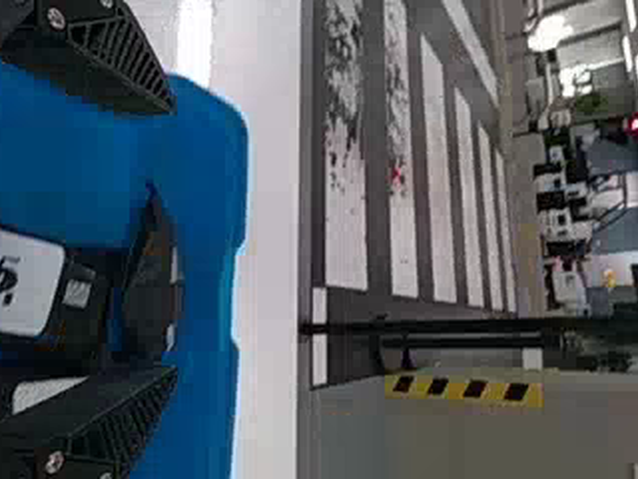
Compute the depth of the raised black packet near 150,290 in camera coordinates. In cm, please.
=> 30.5
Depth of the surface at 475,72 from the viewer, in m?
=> 5.339
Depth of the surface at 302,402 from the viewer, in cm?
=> 172.2
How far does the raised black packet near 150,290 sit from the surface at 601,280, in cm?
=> 824.6
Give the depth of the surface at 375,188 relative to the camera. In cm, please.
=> 253.4
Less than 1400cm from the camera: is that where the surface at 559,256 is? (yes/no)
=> Yes.
